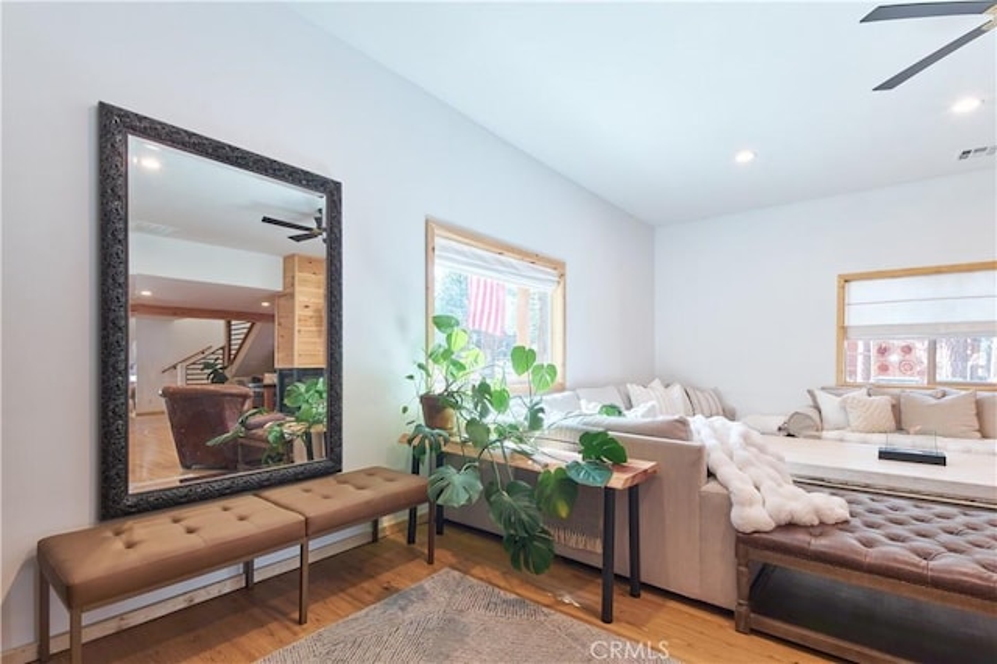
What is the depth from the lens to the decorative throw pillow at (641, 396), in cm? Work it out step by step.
Opposite edges: (628, 397), (655, 397)
Actual size across the line of sight ≈ 28.9 cm
Size in the image = 655 − 628 = 27 px
Focal length ≈ 470 px
Distance from the camera = focal length × actual size ÷ size in the image = 470 × 28.9 ÷ 27 = 503.1 cm
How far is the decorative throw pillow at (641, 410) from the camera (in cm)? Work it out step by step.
Opposite edges: (625, 416), (657, 406)
Actual size across the line of sight ≈ 24.7 cm
Size in the image = √((657 − 625)² + (416 − 406)²) = 34 px
Distance from the camera = focal length × actual size ÷ size in the image = 470 × 24.7 ÷ 34 = 341.4 cm
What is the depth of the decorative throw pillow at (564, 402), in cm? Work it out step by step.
Opposite edges: (543, 406), (580, 400)
Actual size across the line of sight ≈ 32.6 cm
Size in the image = √((580 − 543)² + (406 − 400)²) = 37 px
Distance from the camera = focal length × actual size ÷ size in the image = 470 × 32.6 ÷ 37 = 414.1 cm
